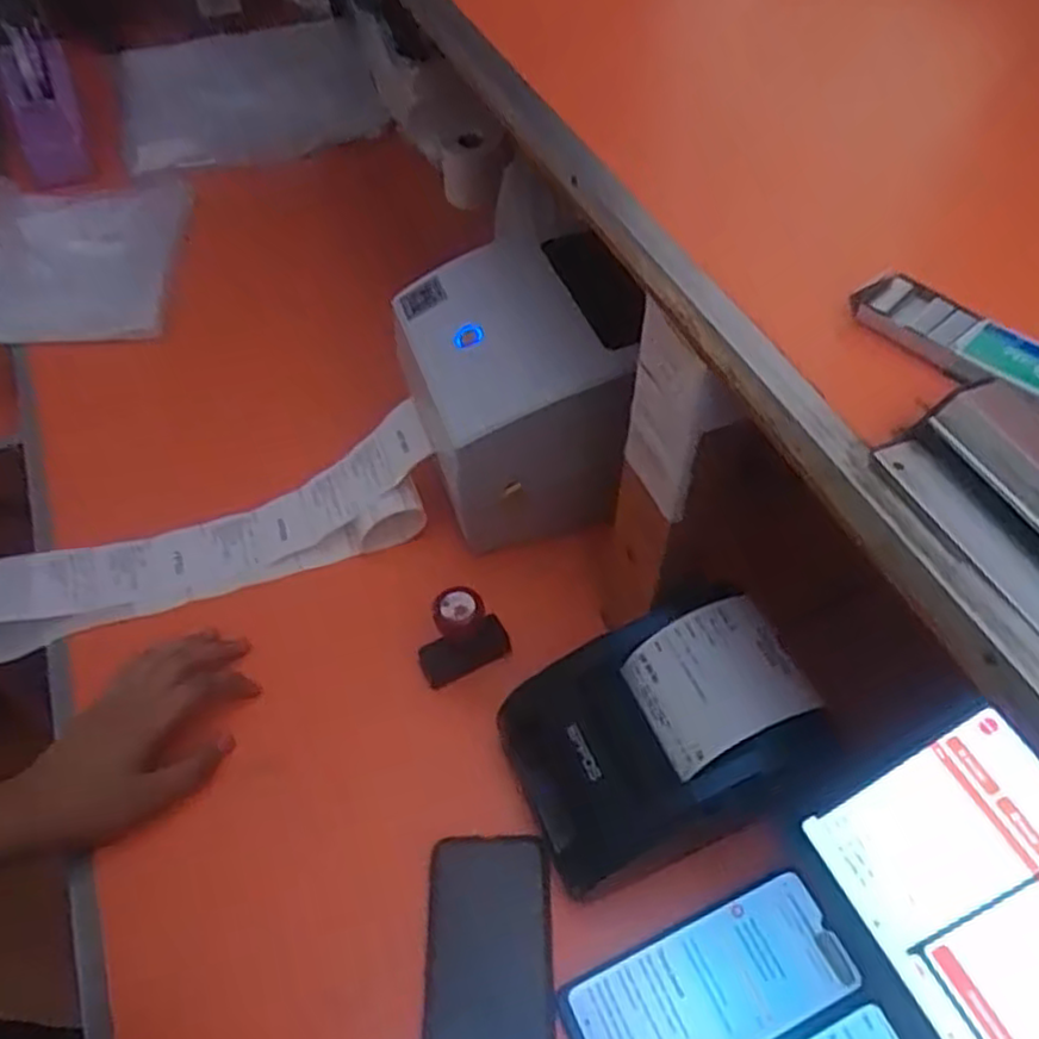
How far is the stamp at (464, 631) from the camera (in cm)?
57.2
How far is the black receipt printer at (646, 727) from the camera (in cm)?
50.0
